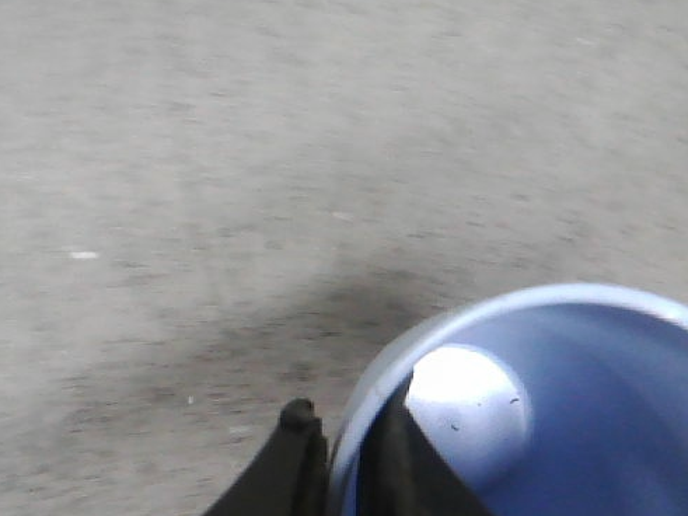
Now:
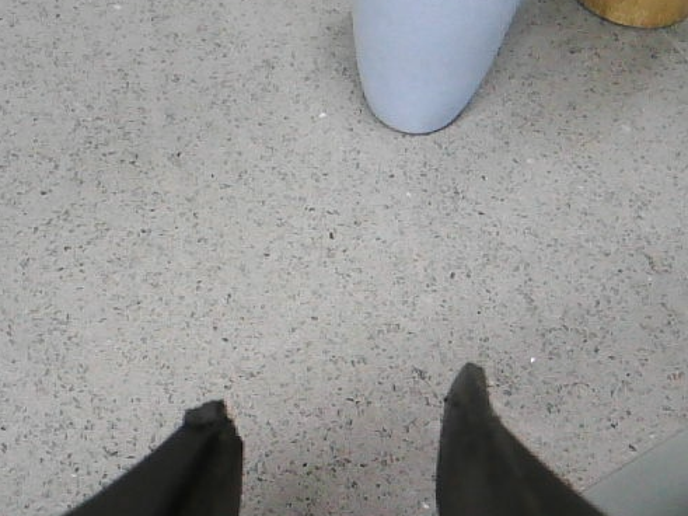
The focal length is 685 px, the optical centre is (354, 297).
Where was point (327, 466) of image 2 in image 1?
out of view
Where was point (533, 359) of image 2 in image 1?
out of view
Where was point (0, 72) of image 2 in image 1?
out of view
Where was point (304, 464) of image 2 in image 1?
out of view
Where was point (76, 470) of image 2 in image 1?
out of view
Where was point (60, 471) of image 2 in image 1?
out of view
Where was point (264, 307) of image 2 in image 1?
out of view
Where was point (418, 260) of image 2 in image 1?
out of view
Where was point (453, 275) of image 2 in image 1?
out of view
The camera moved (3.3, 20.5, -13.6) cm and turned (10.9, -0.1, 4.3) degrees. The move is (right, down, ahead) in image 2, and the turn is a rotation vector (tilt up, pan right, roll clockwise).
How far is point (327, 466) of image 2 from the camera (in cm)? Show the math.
In image 1: out of view, so can't triangulate
Estimated depth ≈ 29.3 cm
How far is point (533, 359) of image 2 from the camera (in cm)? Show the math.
In image 1: out of view, so can't triangulate
Estimated depth ≈ 31.7 cm
